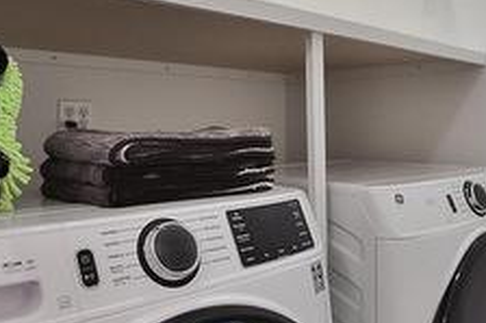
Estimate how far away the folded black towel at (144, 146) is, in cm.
87.6
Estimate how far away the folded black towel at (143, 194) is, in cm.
84.9
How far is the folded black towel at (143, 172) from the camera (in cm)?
88.6
